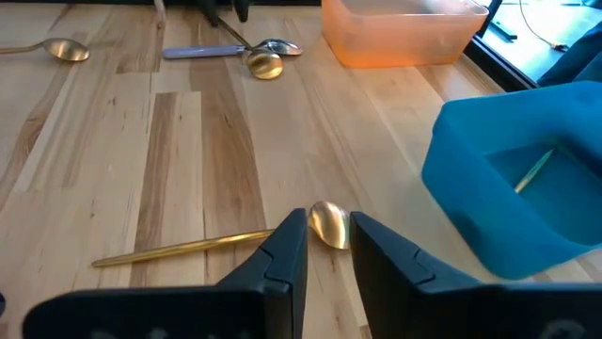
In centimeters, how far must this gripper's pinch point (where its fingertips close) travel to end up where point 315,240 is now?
11.2

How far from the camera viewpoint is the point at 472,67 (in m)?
0.41

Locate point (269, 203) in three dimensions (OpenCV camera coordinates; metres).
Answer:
(-0.028, 0.026, 0.233)

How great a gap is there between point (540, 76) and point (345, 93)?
2551mm

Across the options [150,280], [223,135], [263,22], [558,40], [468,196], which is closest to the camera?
[150,280]

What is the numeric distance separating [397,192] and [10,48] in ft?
1.41

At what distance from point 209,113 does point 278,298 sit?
0.904ft

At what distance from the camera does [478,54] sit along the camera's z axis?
0.41 m

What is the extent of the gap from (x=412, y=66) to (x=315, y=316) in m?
0.33

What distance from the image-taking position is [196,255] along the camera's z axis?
0.657 feet

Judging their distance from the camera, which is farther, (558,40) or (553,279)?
(558,40)

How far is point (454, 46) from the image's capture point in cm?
38.6

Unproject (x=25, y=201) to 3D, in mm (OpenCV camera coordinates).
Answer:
(-198, 23, 213)

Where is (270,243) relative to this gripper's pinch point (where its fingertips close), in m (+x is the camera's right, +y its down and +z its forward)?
(-0.020, 0.000, -0.033)

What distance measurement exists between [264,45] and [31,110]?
0.24m

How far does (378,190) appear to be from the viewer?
0.25 m

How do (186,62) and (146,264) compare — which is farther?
(186,62)

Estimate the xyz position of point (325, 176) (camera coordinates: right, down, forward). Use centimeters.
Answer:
(1.6, 0.5, 25.6)

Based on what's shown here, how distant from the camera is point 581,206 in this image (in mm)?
261

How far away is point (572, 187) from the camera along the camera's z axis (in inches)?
10.82

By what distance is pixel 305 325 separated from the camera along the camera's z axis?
17.9 cm

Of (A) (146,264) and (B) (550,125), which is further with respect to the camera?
(B) (550,125)

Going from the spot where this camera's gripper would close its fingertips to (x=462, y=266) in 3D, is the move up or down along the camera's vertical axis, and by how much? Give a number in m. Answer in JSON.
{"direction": "down", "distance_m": 0.049}

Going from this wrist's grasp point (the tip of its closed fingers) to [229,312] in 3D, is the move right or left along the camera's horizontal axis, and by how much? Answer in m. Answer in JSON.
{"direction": "left", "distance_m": 0.019}

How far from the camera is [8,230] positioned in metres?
0.20

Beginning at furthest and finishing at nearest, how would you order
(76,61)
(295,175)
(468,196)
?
(76,61)
(295,175)
(468,196)

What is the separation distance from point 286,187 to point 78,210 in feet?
0.49
